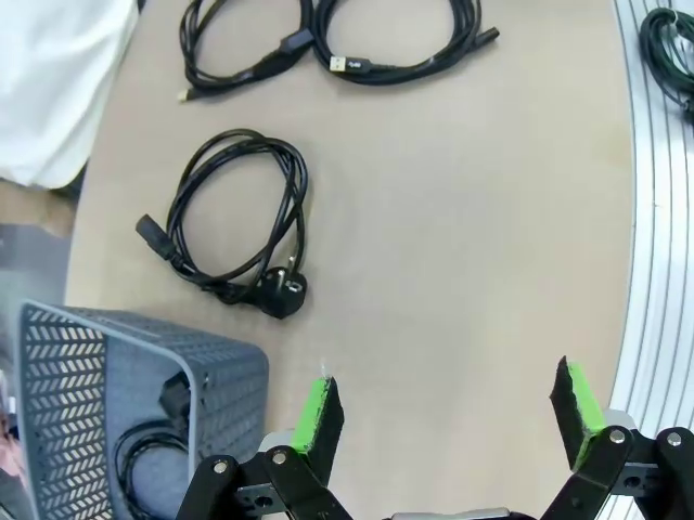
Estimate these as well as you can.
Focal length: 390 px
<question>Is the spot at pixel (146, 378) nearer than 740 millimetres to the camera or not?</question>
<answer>yep</answer>
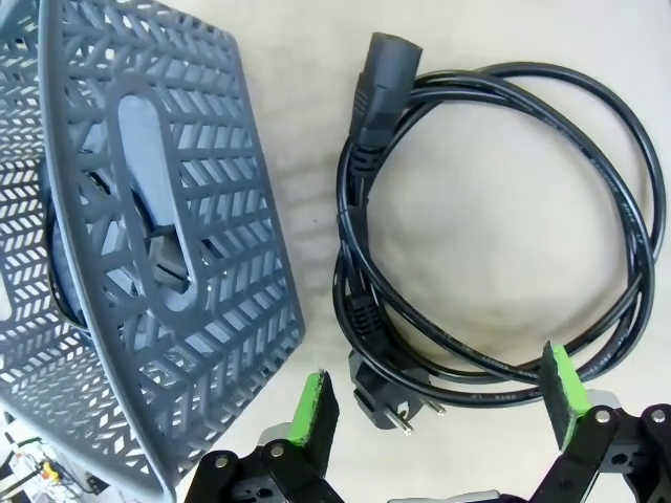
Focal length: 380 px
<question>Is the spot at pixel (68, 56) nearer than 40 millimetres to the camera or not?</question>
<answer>nope</answer>
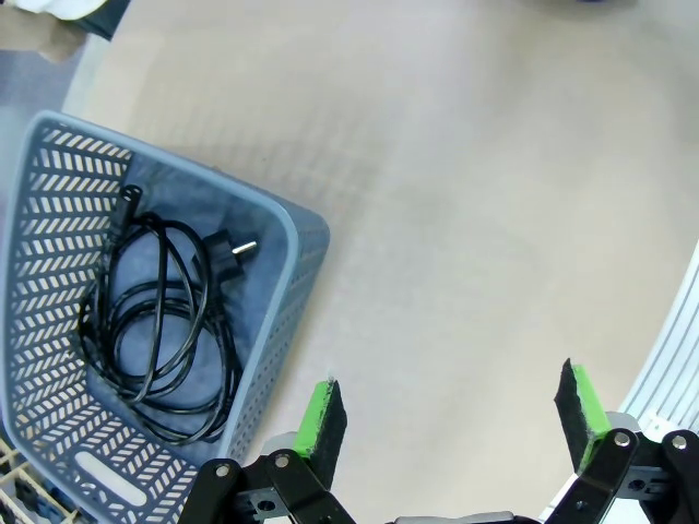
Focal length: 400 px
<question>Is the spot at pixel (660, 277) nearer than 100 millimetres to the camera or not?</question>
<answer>nope</answer>
